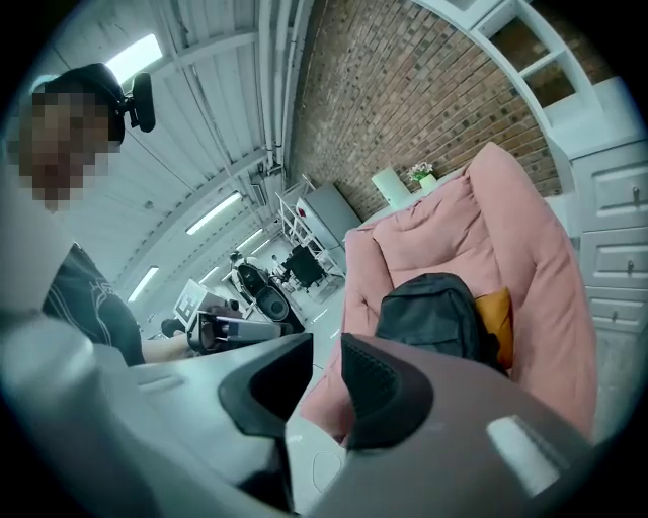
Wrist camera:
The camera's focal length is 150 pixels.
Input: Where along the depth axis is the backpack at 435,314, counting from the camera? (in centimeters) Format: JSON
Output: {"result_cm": 26.7}
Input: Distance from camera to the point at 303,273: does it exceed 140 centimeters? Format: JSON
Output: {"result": true}
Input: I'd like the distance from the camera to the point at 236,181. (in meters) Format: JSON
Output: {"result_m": 2.646}
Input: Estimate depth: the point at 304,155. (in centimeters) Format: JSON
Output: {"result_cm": 221.5}
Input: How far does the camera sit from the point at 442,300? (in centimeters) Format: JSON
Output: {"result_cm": 25.4}
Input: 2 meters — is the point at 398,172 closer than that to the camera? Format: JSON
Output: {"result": true}
